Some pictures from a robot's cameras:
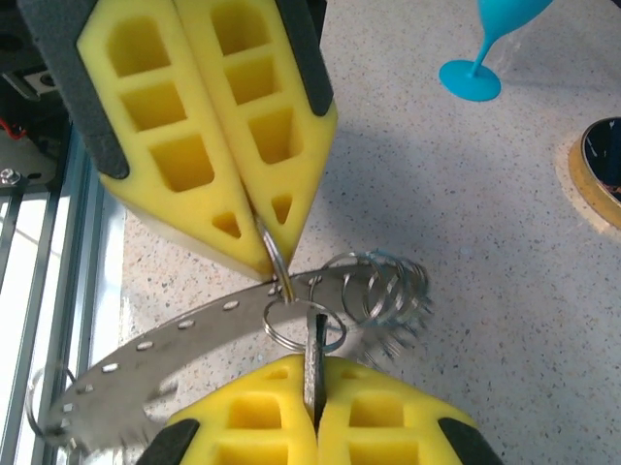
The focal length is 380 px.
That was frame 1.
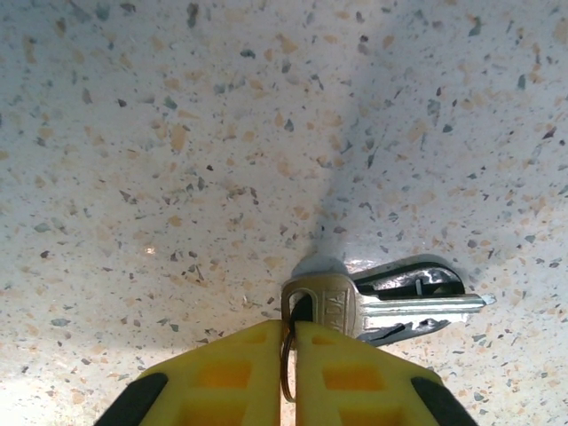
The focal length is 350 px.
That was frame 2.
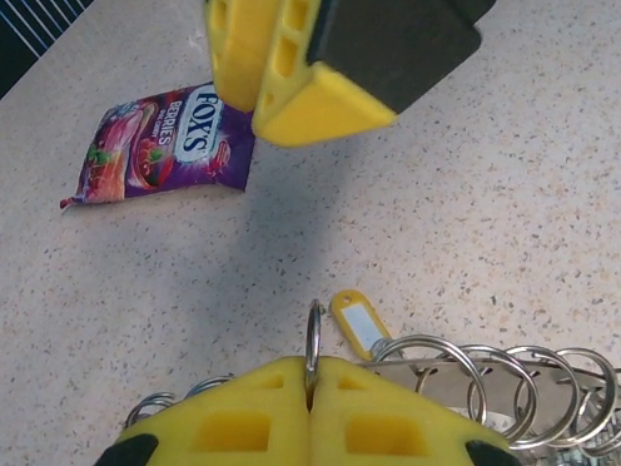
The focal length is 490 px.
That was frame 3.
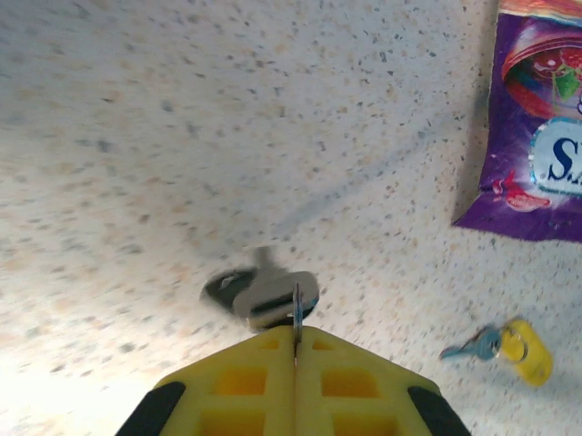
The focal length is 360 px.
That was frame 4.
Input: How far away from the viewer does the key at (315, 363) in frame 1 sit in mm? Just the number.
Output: 73
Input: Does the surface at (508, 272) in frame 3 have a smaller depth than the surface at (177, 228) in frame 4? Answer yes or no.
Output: No.
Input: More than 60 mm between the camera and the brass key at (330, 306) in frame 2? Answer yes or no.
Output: Yes.
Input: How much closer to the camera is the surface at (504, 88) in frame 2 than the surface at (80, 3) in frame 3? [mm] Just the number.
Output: 606
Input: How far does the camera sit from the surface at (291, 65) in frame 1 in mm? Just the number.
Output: 79
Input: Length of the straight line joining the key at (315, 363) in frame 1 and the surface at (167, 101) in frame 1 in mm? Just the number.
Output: 60
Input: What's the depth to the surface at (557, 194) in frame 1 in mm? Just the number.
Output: 370
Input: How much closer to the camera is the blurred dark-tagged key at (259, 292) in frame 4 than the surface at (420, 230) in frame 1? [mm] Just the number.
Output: 203
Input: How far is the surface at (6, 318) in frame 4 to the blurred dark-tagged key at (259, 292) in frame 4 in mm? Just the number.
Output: 85
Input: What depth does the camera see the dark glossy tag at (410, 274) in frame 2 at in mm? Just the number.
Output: 92
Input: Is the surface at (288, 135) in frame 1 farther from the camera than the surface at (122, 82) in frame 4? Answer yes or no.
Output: No.
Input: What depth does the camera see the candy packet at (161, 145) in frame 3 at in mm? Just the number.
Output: 392
